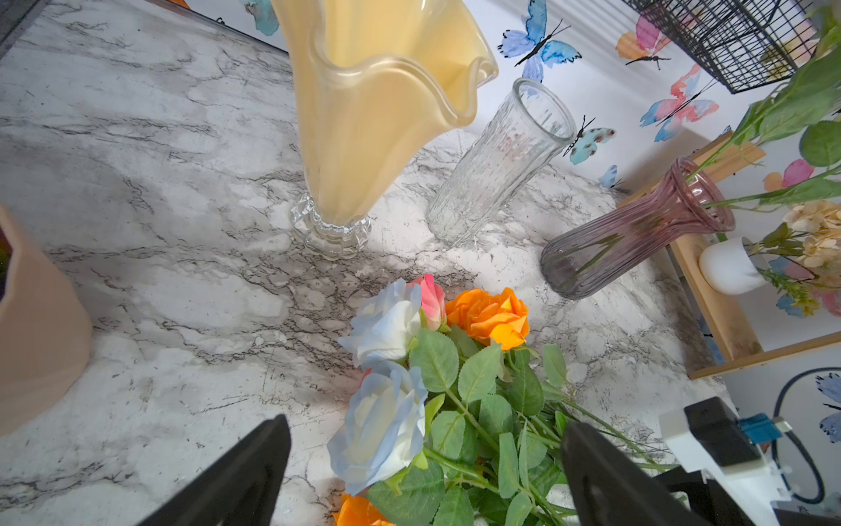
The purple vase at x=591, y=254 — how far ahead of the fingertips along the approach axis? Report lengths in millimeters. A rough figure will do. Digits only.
310
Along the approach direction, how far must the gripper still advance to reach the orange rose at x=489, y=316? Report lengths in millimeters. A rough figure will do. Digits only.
174
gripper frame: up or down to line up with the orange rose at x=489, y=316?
down
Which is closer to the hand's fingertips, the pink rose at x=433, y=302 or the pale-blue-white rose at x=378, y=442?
pale-blue-white rose
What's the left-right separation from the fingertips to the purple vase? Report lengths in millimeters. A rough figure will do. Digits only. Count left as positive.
-232
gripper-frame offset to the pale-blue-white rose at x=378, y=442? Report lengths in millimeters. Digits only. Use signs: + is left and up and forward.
27, -77, 50
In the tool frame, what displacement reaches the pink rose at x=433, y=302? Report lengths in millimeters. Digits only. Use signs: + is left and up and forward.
-8, -48, 148
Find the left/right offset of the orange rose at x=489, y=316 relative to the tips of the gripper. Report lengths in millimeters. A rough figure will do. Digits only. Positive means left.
-63
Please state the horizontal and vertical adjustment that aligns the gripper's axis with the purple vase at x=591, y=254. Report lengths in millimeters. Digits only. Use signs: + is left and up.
-232, -81
